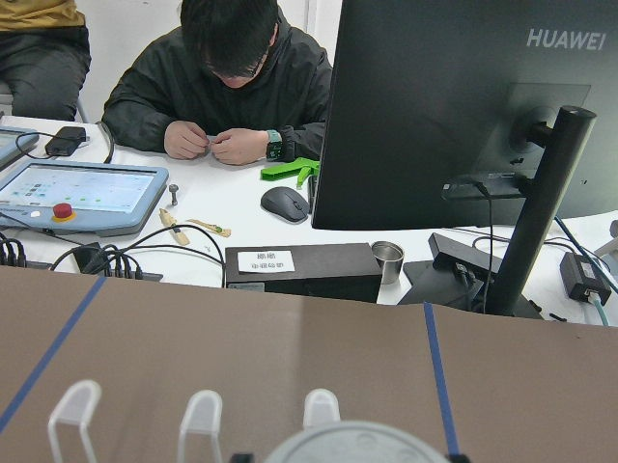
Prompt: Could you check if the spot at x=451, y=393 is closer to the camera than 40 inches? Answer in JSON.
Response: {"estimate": true}

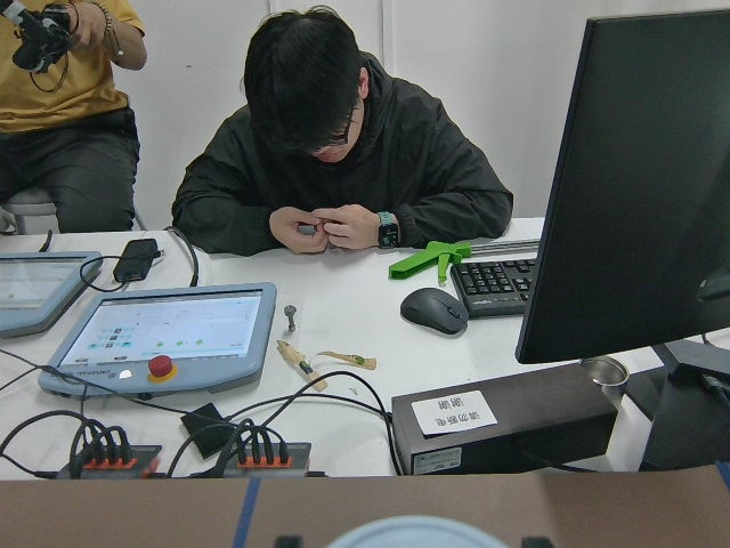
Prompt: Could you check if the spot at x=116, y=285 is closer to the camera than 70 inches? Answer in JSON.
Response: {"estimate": true}

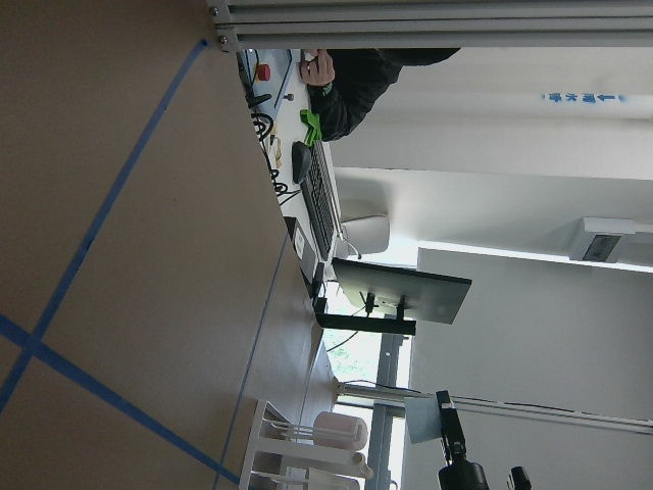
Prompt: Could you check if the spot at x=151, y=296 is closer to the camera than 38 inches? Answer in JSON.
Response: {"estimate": true}

